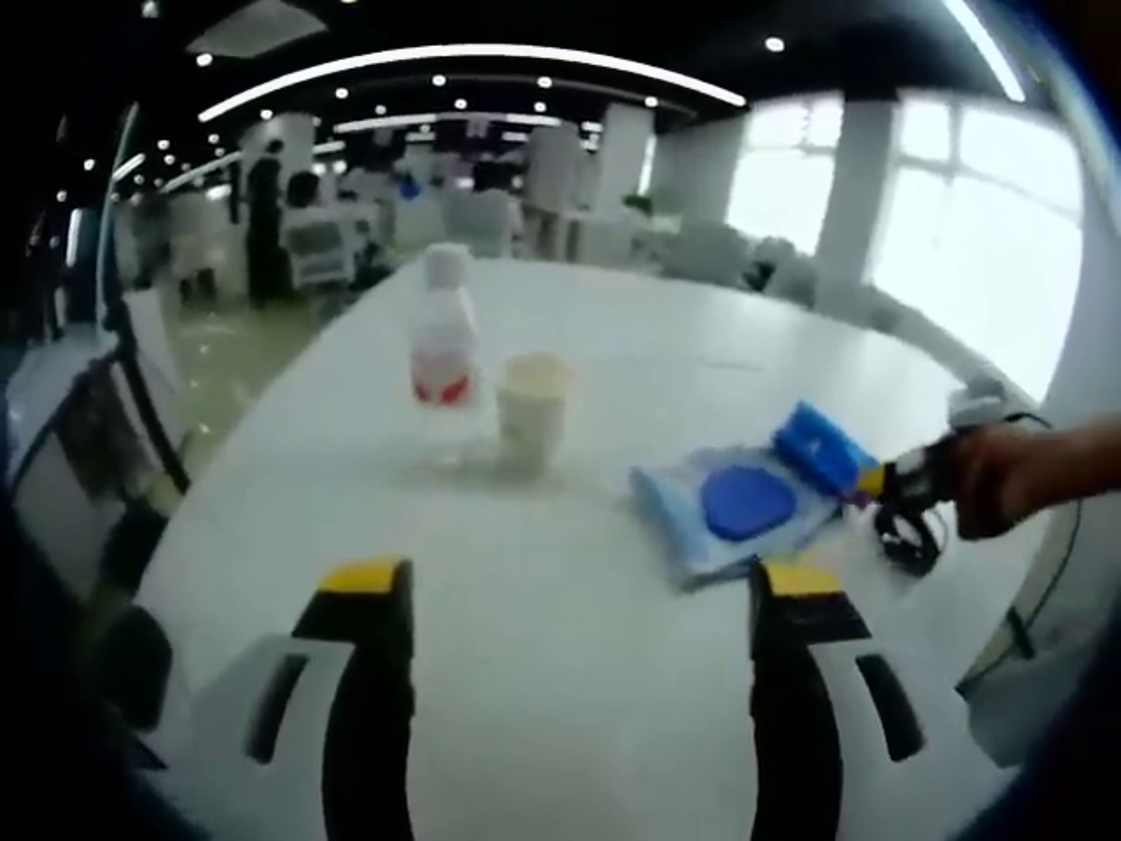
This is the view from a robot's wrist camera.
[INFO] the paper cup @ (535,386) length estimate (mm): 102
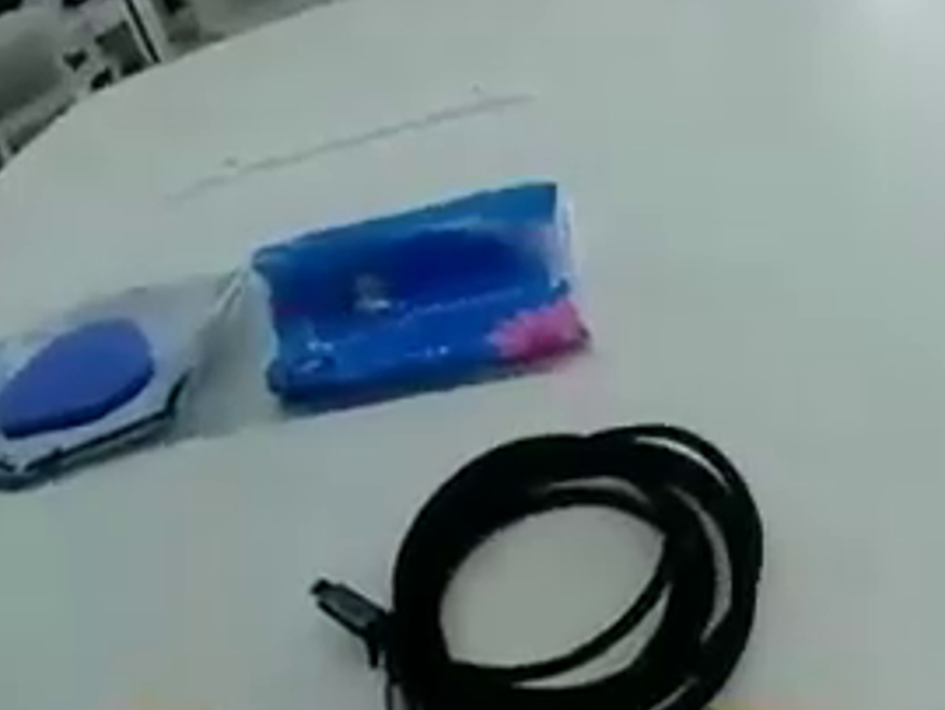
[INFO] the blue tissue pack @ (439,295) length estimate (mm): 124
